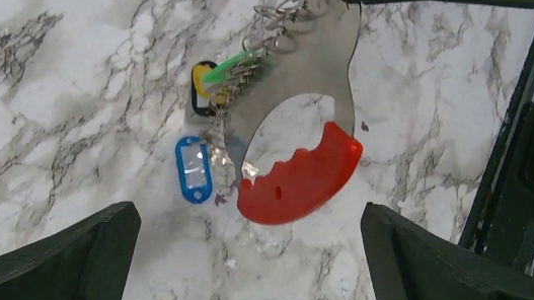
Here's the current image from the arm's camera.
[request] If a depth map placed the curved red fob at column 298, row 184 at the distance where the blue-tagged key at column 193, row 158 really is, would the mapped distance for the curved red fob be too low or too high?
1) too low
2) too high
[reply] 2
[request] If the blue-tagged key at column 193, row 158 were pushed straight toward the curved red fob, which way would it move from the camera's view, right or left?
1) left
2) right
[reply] 2
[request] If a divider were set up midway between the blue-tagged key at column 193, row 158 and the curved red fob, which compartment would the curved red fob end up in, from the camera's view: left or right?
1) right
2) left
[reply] 1
